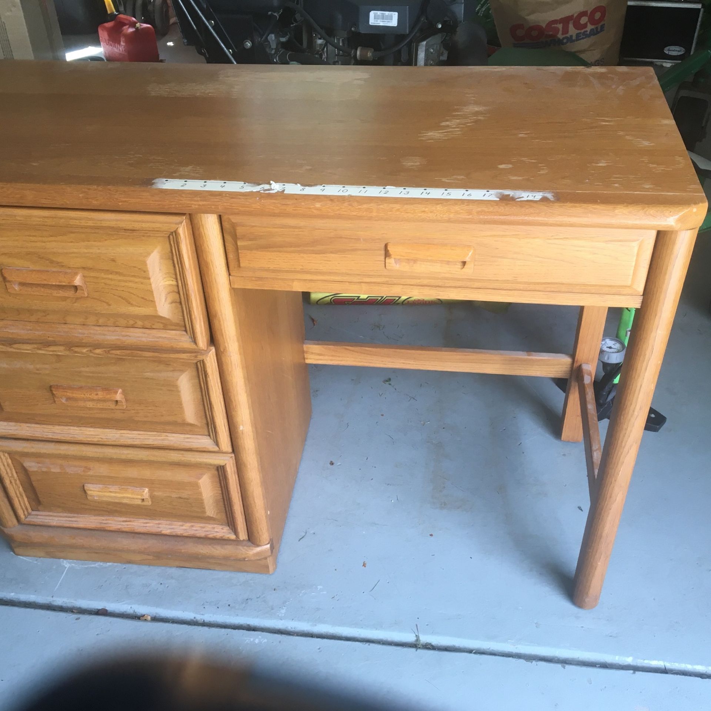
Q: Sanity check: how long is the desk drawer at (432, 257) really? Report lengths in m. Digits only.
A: 0.53
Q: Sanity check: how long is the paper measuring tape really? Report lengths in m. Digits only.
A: 0.50
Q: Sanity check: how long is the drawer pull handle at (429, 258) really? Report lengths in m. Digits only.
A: 0.11
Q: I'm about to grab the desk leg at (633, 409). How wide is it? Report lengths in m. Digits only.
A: 0.04
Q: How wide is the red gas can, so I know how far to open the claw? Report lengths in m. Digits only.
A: 0.22
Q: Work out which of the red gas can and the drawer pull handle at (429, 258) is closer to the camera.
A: drawer pull handle
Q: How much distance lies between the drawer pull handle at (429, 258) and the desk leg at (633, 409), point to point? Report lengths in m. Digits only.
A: 0.36
